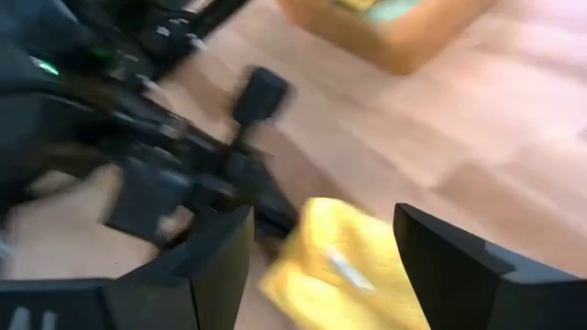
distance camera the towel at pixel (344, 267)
approx. 176 mm

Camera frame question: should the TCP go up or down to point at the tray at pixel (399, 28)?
up

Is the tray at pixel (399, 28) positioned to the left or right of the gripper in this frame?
right

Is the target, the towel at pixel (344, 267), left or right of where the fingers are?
right

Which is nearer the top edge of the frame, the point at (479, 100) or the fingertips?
the point at (479, 100)

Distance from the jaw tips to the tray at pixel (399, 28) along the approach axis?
approx. 179 mm

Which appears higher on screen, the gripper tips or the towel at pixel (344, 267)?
the gripper tips

